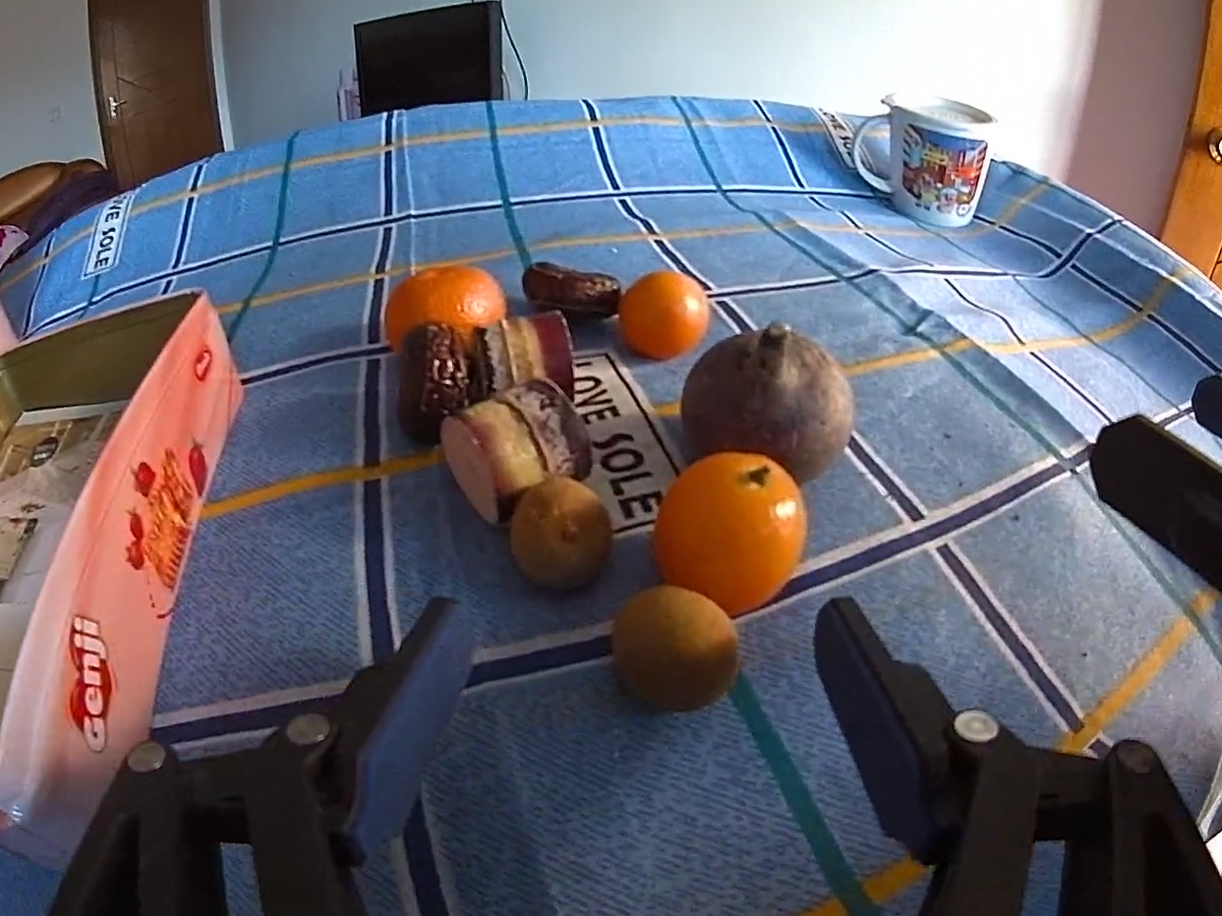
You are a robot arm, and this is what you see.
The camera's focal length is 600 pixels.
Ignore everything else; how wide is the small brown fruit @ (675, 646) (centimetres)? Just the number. 2.6
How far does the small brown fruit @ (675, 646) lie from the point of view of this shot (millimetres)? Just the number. 114
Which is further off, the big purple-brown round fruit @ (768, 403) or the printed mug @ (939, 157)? printed mug
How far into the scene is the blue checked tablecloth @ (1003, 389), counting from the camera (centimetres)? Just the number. 22.2
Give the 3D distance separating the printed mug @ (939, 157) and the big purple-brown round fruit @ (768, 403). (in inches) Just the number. 14.5
